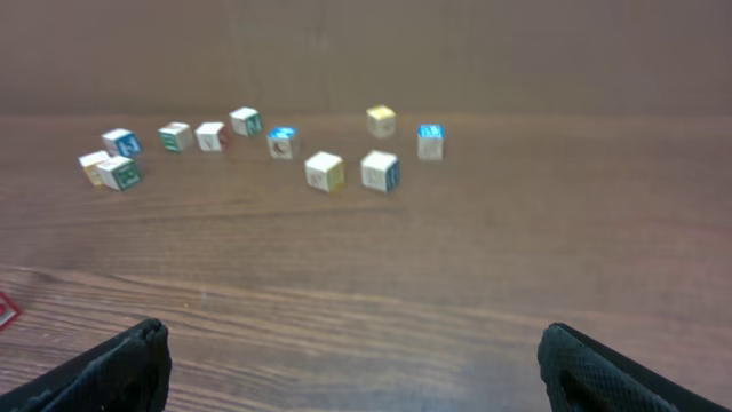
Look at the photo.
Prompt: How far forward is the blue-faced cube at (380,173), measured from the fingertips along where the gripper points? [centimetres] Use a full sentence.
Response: The approach-axis offset between the TCP and the blue-faced cube at (380,173) is 30.5 cm.

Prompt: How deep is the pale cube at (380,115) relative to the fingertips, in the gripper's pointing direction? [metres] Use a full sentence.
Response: Along the gripper's pointing direction, the pale cube at (380,115) lies ahead of the fingertips by 0.429 m.

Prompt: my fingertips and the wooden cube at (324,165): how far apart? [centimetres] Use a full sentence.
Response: The Euclidean distance from the gripper fingertips to the wooden cube at (324,165) is 32.2 cm.

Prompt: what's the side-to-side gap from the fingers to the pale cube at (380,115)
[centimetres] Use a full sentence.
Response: Centering the tool tip on the pale cube at (380,115) calls for a sideways translation of 2.0 cm right.

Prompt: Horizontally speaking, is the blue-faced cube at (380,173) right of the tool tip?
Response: Yes

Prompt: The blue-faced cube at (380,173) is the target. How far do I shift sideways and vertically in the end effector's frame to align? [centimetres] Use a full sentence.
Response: The in-plane displacement from the gripper axis to the blue-faced cube at (380,173) amounts to 1.7 cm right and 6.4 cm down.

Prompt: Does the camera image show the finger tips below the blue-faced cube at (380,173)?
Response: Yes.

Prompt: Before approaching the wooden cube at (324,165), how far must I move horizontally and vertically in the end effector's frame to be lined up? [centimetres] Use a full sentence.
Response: In the gripper frame, pointing the fingers straight at the wooden cube at (324,165) calls for a shift of 4.4 cm left and 5.8 cm down.

